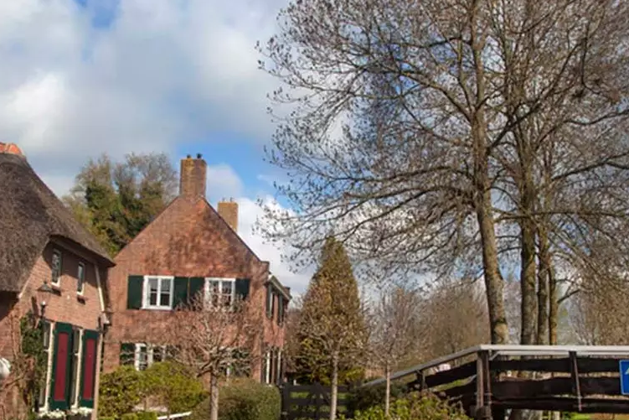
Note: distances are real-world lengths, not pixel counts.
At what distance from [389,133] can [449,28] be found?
280 cm

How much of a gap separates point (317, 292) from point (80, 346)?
1215 cm

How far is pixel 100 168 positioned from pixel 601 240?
32734 millimetres

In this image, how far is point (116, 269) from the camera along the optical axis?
3122cm

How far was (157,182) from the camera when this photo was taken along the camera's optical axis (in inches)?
1911

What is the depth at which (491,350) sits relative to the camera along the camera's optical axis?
57.2 feet

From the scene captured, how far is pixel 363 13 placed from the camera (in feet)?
67.3

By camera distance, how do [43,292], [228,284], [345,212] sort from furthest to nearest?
[228,284] → [345,212] → [43,292]

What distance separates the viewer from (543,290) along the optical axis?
3116 cm

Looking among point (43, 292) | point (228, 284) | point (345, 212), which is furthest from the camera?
point (228, 284)

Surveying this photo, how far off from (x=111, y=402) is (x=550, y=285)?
49.5 ft

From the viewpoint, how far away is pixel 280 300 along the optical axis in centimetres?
3576

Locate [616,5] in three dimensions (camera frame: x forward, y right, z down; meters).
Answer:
(19.81, 6.84, -4.59)

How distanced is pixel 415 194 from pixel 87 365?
8.87m

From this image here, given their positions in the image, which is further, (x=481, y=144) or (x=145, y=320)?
(x=145, y=320)

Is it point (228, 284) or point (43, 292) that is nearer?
point (43, 292)

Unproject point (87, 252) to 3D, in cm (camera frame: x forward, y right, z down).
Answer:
(1919, -514, 98)

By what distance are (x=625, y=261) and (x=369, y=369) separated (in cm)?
1015

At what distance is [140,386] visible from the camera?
76.8ft

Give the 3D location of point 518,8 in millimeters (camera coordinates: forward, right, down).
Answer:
(20778, 4854, -4739)

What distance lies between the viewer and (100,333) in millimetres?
20498

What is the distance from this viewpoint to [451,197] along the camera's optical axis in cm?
2121

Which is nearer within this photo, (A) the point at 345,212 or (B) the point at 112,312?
(A) the point at 345,212
